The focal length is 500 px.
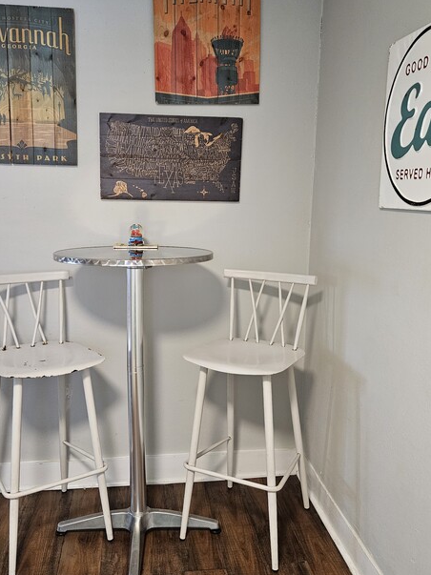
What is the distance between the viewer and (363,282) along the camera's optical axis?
5.93ft

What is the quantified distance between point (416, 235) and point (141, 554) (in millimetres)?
1464

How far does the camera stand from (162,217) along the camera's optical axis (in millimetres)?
2181

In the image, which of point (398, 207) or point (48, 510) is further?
point (48, 510)

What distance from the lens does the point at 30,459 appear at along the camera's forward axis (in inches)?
88.8

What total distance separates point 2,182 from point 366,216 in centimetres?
147

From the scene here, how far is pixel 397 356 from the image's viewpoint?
1581mm

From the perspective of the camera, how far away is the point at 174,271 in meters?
2.25

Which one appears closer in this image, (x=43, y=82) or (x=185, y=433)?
(x=43, y=82)

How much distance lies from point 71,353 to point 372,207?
1.24m

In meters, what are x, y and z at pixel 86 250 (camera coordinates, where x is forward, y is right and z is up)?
(1.92, -0.51, 0.15)

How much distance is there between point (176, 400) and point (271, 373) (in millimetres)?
729

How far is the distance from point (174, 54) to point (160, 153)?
0.41m

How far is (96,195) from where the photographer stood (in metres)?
2.12

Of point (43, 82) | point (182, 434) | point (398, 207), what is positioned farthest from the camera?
point (182, 434)

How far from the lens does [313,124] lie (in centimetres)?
222

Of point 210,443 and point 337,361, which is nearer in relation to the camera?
point 337,361

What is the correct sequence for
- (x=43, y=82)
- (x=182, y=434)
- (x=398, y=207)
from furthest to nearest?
(x=182, y=434), (x=43, y=82), (x=398, y=207)

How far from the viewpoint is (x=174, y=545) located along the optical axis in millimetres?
1932

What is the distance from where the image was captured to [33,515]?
6.79ft

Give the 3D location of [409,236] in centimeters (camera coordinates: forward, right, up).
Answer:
(151, 57, 15)

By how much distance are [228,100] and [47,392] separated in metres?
1.52

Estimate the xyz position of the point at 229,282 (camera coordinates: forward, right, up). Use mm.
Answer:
(2303, 61, 22)
